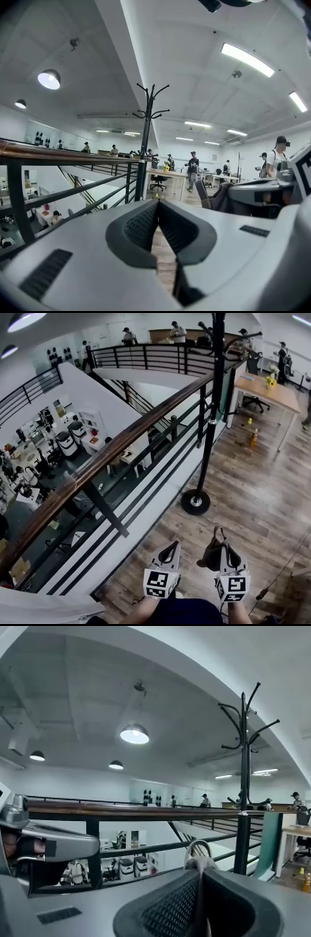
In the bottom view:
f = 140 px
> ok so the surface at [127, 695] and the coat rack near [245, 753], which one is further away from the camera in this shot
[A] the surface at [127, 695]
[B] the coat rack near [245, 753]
A
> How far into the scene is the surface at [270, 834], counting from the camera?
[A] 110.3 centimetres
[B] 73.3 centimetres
A
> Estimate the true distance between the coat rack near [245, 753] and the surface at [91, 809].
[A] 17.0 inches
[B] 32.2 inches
B
